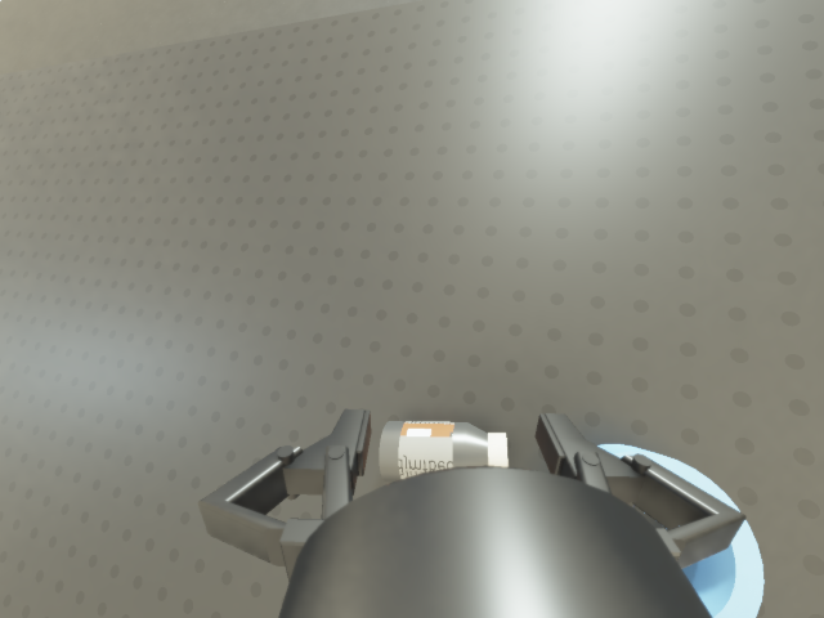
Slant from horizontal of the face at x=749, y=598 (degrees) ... 0 deg
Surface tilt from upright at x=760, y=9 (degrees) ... 90 deg
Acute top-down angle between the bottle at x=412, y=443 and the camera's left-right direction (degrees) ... 0 deg
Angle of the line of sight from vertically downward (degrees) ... 22 deg
